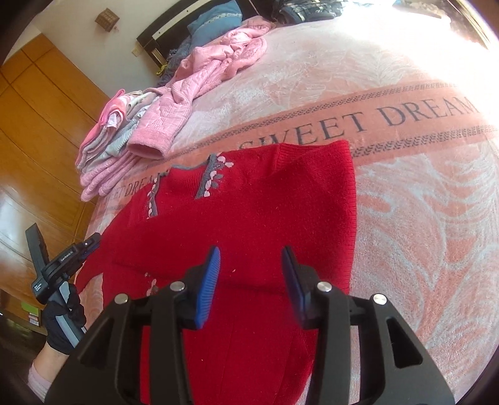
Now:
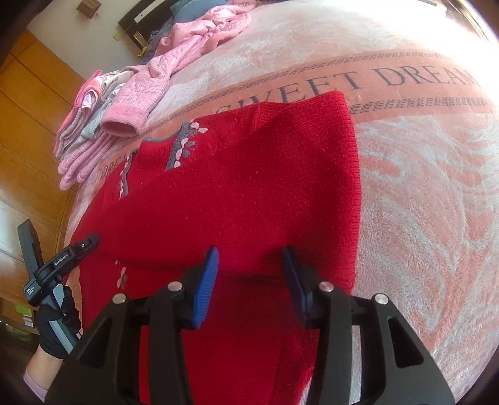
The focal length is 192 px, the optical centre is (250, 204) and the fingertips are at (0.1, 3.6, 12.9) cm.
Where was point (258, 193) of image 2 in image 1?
[277, 224]
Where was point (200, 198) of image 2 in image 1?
[229, 225]
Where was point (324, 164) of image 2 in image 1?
[329, 203]
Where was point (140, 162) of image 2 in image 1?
[169, 186]
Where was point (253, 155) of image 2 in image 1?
[274, 193]
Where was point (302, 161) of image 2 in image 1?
[312, 201]
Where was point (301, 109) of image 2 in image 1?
[313, 157]
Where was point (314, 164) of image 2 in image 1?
[321, 203]
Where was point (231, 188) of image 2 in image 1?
[256, 219]
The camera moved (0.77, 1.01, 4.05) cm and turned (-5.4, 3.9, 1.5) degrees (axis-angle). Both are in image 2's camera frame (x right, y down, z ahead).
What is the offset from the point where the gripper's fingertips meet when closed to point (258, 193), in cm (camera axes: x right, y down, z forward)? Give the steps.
Same point in image 1: (277, 224)
Lens distortion: too large to triangulate
Depth ≈ 14.3 cm
Right of the camera = (x − centre x) × depth ÷ focal length = (258 − 250) × 14.3 ÷ 192 = 0.6 cm
Down from the camera = (y − centre y) × depth ÷ focal length = (193 − 204) × 14.3 ÷ 192 = -0.8 cm
From the fingertips = (right, down, depth) − fingertips = (0.6, -0.8, 14.3) − (0.1, 3.6, 12.9) = (0.5, -4.4, 1.4) cm
Between the fingers? no
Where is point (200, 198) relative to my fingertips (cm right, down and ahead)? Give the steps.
Same point in image 1: (229, 225)
Lens distortion: too large to triangulate
Depth ≈ 16.4 cm
Right of the camera = (x − centre x) × depth ÷ focal length = (200 − 250) × 16.4 ÷ 192 = -4.3 cm
Down from the camera = (y − centre y) × depth ÷ focal length = (198 − 204) × 16.4 ÷ 192 = -0.5 cm
From the fingertips = (right, down, depth) − fingertips = (-4.3, -0.5, 16.4) − (0.1, 3.6, 12.9) = (-4.4, -4.1, 3.5) cm
Between the fingers? no
